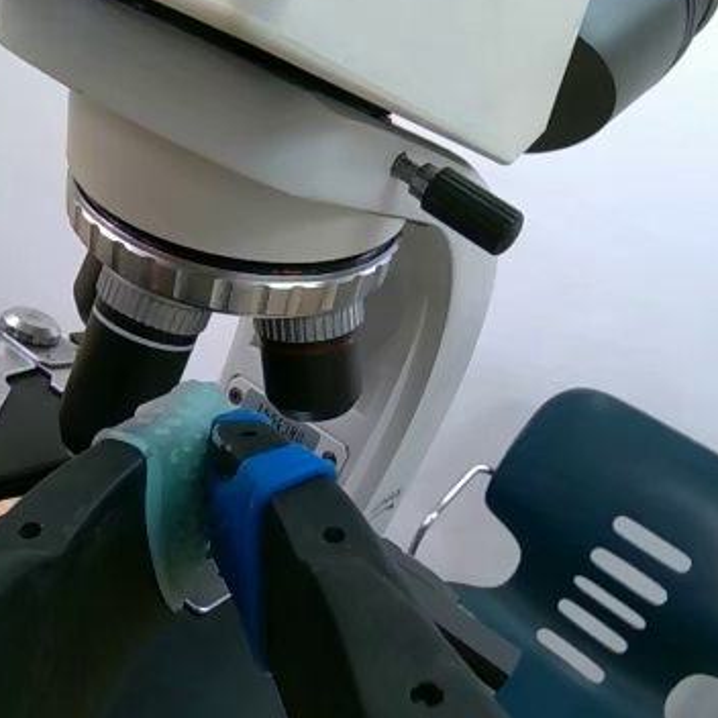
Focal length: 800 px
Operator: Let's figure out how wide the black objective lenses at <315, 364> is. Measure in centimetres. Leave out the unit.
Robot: 2.0
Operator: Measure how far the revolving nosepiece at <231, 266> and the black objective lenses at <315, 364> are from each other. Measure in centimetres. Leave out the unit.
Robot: 3.3
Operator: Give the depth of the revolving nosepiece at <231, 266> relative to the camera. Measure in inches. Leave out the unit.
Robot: 5.5
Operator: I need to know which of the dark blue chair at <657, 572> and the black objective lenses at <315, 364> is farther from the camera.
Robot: dark blue chair
